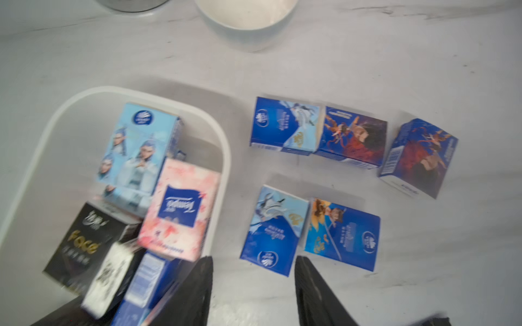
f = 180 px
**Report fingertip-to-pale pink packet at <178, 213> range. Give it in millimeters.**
I'd put it at 90 millimetres.

